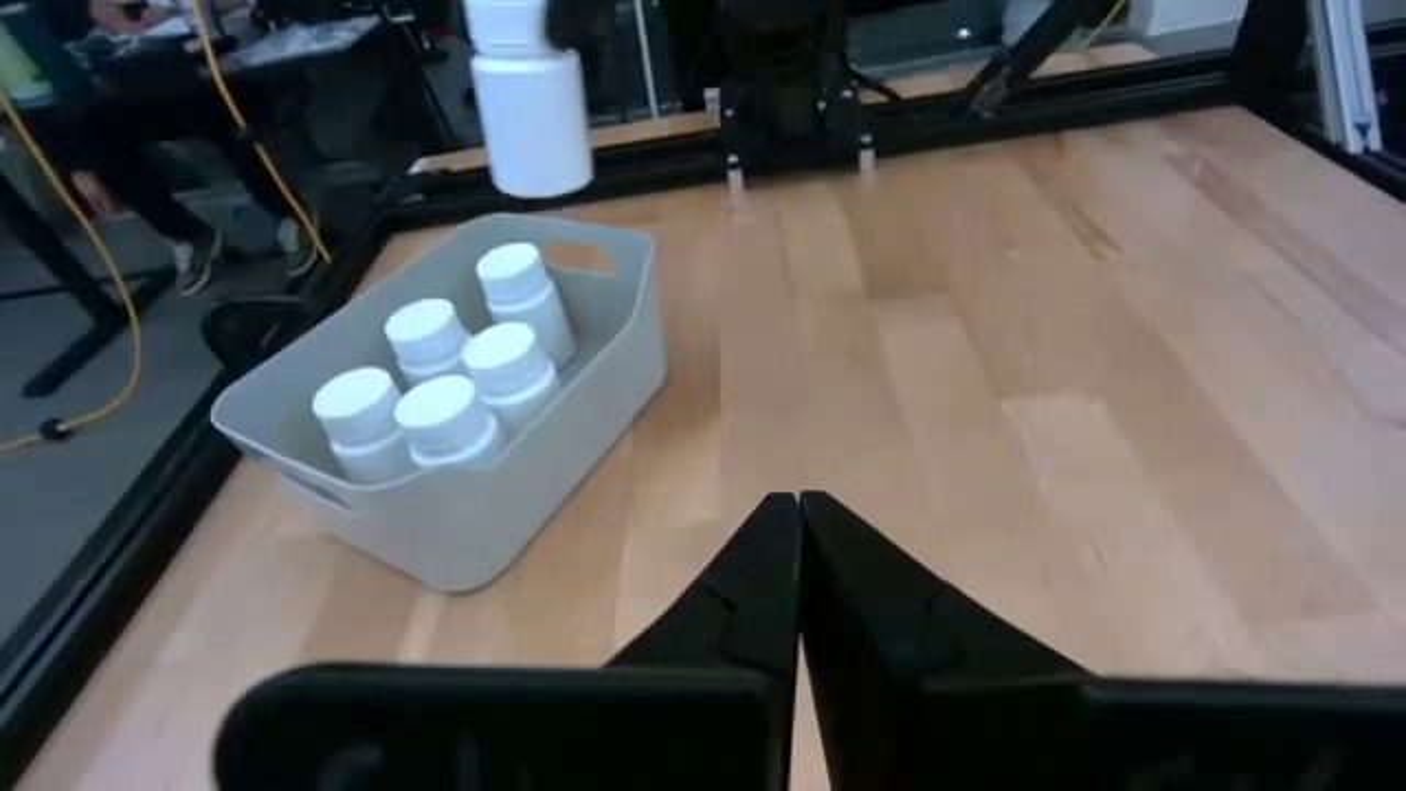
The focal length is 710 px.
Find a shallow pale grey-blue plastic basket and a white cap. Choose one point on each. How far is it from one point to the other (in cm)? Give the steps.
Shallow pale grey-blue plastic basket: at (447, 524), depth ≈ 28.6 cm
White cap: at (354, 403), depth ≈ 31.5 cm
Gap across the image ≈ 7.1 cm
Depth gap = 31.5 - 28.6 = 2.9 cm
Distance = √(gap across the image² + depth gap²) = √(7.1² + 2.9²) = 7.7 cm
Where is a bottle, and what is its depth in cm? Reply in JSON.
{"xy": [519, 288], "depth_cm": 38.5}
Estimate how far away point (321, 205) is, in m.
2.41
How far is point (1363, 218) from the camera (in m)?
0.42
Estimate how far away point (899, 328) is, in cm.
41.1
